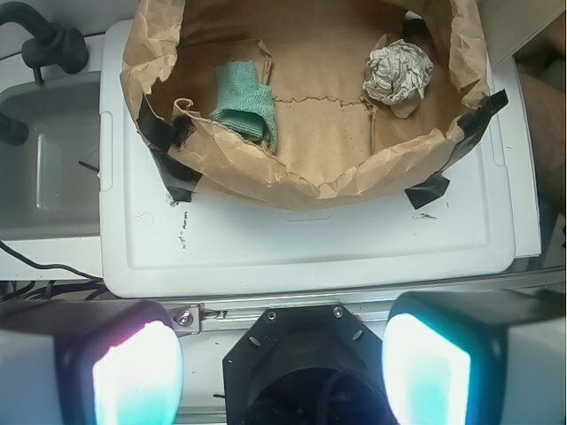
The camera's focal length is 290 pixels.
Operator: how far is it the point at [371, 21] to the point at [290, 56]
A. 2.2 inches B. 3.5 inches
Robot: B
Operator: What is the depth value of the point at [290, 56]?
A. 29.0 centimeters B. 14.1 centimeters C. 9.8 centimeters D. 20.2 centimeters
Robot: A
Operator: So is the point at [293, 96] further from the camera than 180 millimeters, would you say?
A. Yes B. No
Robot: A
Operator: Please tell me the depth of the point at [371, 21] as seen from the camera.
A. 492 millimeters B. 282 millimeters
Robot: B
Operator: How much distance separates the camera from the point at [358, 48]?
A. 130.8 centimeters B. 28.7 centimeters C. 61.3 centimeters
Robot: B
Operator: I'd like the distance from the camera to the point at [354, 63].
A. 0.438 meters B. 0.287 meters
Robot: B
